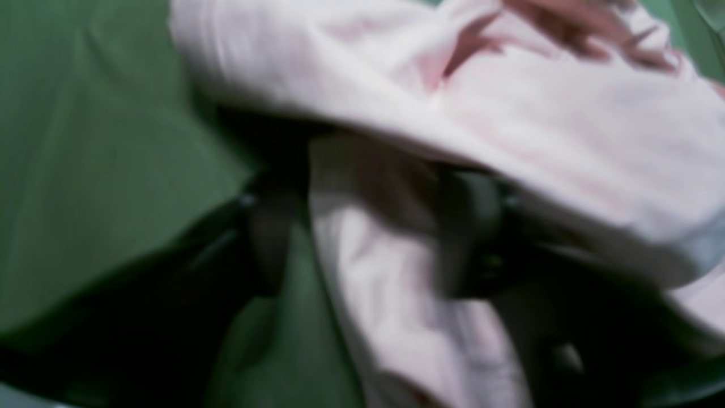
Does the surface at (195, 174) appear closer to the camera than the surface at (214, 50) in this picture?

No.

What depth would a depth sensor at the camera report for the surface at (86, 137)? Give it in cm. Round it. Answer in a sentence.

It's roughly 12 cm from the lens.

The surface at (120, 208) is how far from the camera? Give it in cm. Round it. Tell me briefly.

12 cm.

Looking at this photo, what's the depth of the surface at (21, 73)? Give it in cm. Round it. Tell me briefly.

Depth: 12 cm.

